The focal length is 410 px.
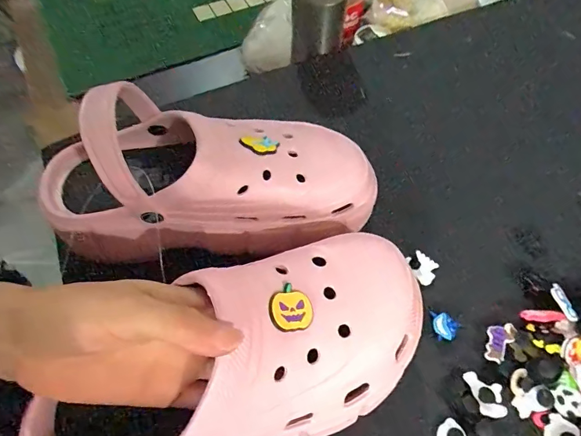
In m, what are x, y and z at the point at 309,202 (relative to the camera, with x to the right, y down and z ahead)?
(0.014, -0.011, 0.299)

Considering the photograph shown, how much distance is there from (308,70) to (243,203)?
25.5cm

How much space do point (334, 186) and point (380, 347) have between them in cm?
12.0

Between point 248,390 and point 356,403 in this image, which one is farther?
point 356,403

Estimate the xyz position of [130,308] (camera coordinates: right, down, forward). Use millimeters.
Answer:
(-77, 44, 196)

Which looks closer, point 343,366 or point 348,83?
point 343,366

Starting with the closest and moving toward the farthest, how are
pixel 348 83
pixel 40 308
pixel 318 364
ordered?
pixel 40 308
pixel 318 364
pixel 348 83

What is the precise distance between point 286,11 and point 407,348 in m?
0.478

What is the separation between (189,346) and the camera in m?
0.193

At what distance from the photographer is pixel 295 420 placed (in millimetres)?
234

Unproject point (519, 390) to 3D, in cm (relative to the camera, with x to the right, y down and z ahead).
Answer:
(16.6, 12.6, 29.6)

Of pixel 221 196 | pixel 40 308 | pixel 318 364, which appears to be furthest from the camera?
pixel 221 196

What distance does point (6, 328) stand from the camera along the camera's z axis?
21.0 cm

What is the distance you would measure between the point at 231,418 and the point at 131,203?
0.151 meters

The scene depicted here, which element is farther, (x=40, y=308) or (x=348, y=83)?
(x=348, y=83)

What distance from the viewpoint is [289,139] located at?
318mm

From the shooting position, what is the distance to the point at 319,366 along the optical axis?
9.22 inches

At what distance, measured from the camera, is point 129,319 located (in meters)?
0.193

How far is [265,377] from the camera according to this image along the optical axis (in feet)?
0.726

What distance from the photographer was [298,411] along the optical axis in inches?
9.14

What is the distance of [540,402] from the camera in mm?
293

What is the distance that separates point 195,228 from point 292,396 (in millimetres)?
141

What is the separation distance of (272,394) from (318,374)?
2.9cm
